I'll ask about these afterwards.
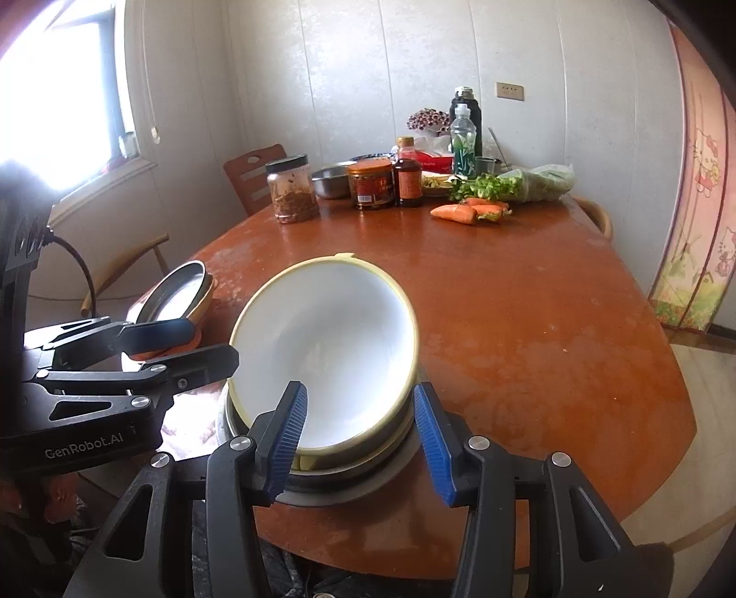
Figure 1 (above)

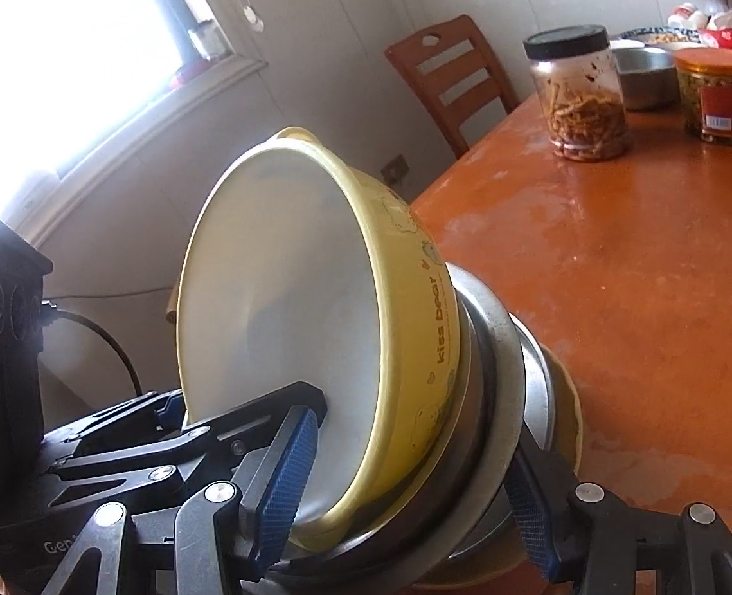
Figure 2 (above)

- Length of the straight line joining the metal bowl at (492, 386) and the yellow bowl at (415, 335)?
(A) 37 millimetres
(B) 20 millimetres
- A
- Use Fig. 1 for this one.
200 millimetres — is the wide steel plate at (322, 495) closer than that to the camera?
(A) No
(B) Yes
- B
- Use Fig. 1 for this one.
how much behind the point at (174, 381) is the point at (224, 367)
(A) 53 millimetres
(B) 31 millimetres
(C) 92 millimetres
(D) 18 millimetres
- B
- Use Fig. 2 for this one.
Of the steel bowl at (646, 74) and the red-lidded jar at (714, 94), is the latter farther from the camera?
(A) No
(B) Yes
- A
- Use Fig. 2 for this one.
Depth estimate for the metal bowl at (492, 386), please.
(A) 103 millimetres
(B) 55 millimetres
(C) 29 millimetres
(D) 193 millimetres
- A
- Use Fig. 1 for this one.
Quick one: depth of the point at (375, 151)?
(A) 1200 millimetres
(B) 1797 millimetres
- A
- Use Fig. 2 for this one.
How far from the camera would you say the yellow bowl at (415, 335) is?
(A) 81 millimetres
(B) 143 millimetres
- A
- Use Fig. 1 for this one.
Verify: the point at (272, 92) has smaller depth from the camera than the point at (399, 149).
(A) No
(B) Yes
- A
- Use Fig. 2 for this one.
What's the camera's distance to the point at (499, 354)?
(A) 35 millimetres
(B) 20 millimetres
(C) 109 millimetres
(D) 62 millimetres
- C
